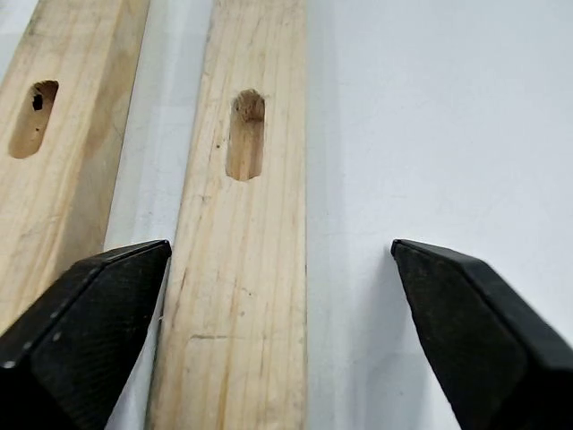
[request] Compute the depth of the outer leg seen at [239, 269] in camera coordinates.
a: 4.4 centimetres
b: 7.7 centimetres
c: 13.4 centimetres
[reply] b
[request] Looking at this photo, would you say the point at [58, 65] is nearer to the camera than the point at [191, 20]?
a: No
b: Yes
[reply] b
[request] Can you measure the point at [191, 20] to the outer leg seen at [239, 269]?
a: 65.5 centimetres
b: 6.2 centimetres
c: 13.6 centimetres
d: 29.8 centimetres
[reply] c
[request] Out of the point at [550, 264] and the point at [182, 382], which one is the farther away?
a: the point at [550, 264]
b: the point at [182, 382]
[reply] a
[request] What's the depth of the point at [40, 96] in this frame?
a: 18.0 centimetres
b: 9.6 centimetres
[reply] b
